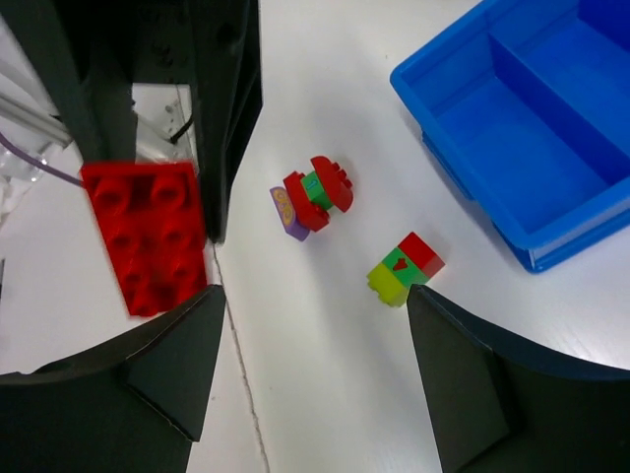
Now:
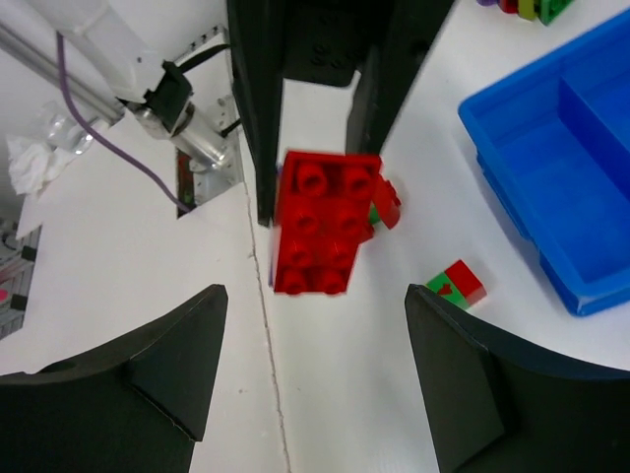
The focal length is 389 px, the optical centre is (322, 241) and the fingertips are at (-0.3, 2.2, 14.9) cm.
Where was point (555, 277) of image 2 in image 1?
[503, 235]
